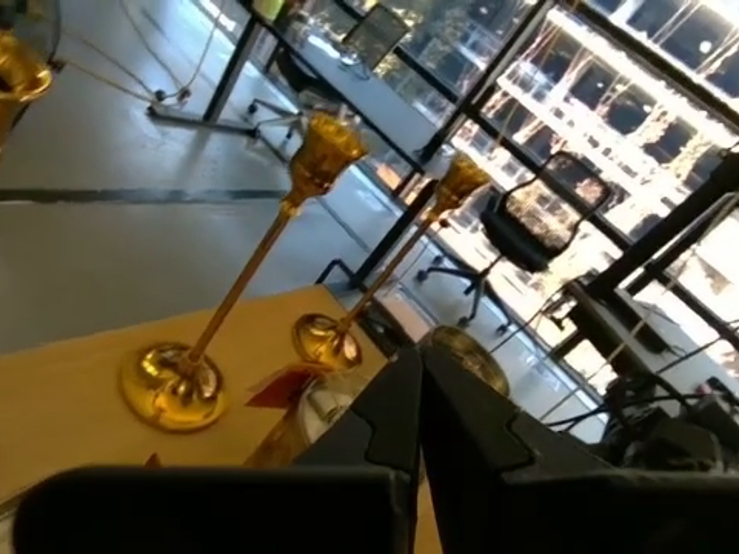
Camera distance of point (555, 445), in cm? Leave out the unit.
6.4
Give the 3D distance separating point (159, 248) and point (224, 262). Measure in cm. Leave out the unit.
26.8
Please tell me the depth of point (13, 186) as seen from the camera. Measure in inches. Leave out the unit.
67.2
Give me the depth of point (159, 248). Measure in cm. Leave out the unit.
192.4
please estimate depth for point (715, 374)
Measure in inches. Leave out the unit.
44.4
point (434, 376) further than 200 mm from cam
Nope.
